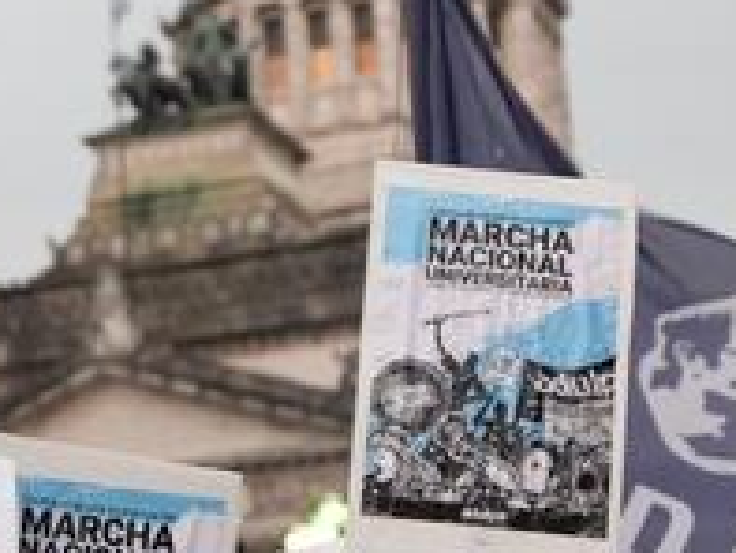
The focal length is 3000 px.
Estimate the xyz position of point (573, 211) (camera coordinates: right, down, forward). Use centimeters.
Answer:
(44, -14, 639)

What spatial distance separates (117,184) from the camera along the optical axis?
2254 inches

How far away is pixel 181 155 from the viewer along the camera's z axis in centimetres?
5704

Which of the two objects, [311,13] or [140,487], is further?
[311,13]

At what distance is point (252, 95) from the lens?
62047mm

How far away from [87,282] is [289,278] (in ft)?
12.3

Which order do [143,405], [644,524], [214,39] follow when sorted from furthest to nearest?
[214,39] > [143,405] > [644,524]

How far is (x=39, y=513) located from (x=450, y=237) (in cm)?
107

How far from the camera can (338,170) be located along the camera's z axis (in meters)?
62.9

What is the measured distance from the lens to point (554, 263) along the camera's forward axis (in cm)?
637

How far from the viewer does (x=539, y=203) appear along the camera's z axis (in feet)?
21.1

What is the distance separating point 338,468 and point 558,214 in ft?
138

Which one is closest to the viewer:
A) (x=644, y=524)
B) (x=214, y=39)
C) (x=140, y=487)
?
(x=140, y=487)

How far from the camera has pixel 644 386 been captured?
897 cm

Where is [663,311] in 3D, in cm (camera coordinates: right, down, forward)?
(89, 11, 907)

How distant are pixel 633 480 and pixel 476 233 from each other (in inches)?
106

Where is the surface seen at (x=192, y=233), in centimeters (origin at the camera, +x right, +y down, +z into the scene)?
(-320, -78, 5454)

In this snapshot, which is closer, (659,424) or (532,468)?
(532,468)

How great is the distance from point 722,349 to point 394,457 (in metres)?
2.77

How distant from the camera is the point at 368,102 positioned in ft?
211

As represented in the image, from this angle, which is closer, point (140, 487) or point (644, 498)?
point (140, 487)

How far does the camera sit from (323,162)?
63414mm

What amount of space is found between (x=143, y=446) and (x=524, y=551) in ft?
144
